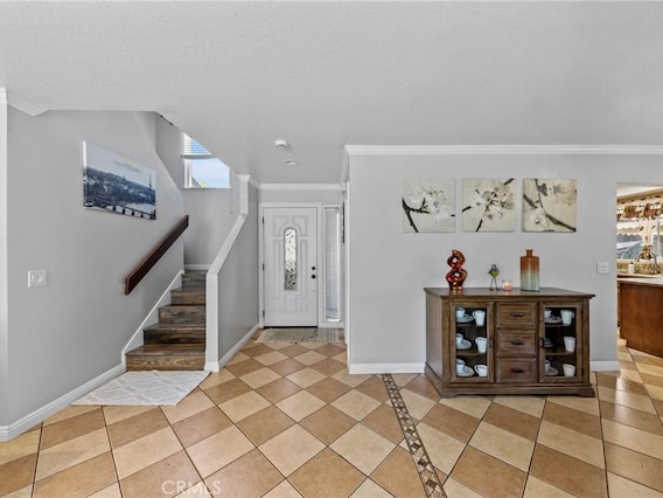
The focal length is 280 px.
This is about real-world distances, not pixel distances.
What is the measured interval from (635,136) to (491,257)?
1662 millimetres

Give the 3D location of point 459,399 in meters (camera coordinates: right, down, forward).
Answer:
(1.08, 1.27, 2.34)

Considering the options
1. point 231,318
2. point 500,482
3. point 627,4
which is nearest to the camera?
point 627,4

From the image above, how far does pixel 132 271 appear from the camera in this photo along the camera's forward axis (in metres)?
3.06

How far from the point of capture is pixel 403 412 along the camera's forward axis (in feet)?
7.16

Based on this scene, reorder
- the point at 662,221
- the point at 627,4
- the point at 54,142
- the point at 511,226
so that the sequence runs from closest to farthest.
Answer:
the point at 627,4 < the point at 54,142 < the point at 511,226 < the point at 662,221

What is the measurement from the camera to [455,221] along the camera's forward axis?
9.42ft

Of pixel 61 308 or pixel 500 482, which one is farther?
pixel 61 308

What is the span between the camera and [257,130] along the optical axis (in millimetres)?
2445

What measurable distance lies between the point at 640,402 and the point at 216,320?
12.7 feet

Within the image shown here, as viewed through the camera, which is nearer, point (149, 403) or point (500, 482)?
point (500, 482)

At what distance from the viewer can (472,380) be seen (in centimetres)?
237

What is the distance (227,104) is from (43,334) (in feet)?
7.25

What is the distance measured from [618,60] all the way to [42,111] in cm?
376

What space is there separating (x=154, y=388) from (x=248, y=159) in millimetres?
2483

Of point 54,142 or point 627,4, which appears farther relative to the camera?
point 54,142

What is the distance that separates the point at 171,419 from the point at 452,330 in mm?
2334

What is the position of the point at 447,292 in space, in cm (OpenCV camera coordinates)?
(106, 40, 253)

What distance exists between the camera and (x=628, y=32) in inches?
50.7

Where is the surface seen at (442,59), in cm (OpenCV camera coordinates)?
(60, -101, 148)

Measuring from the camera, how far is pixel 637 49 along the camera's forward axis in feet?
4.57

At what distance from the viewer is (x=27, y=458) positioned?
1.77 meters

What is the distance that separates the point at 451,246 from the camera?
2.87 meters
